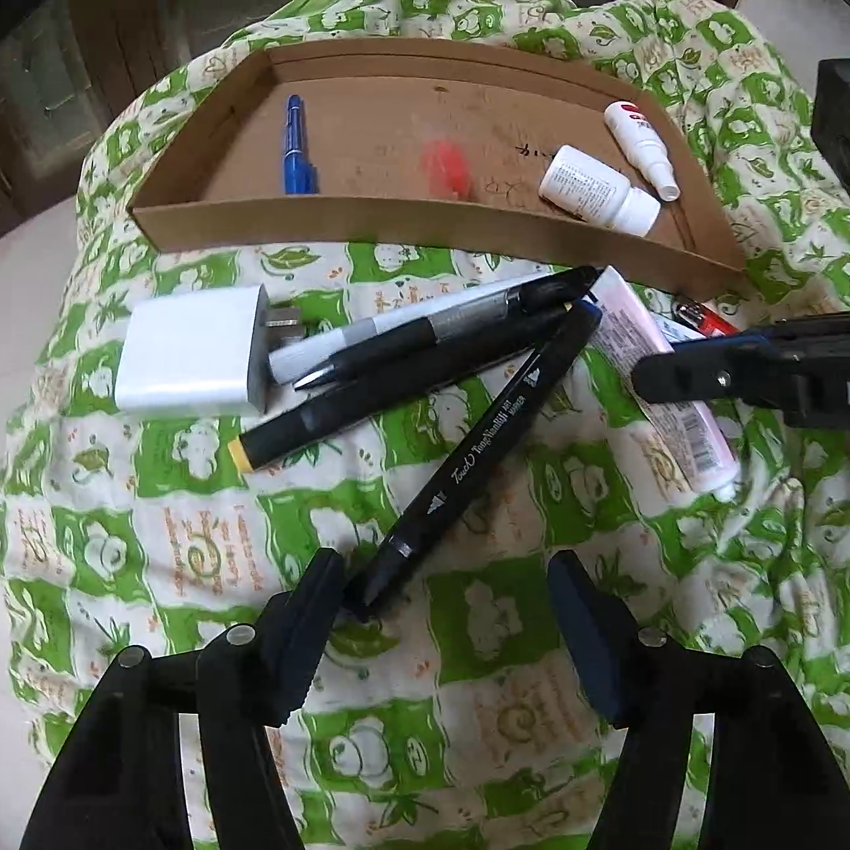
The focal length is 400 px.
depth from camera for the black art marker located at <445, 496>
Measure in mm. A rough figure will do. Reply in plain English.
120 millimetres or so.
In the real world, how wide is the black art marker located at <445, 496>, in mm? A rough figure will do. Reply in plain English.
Around 14 millimetres across.
What's the depth of the white charger block in this frame, in mm? A rough figure will do. Reply in plain English.
115 millimetres.
Tell me the distance from the camera to the green-and-white patterned quilt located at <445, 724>. Measure in mm. A rough figure will do. Reply in plain English.
The green-and-white patterned quilt sits about 109 millimetres away.
Distance, the white charger block located at <194, 351> to the black art marker located at <445, 496>, in mm? A rough figure will do. Reply in plain English.
That's roughly 98 millimetres.
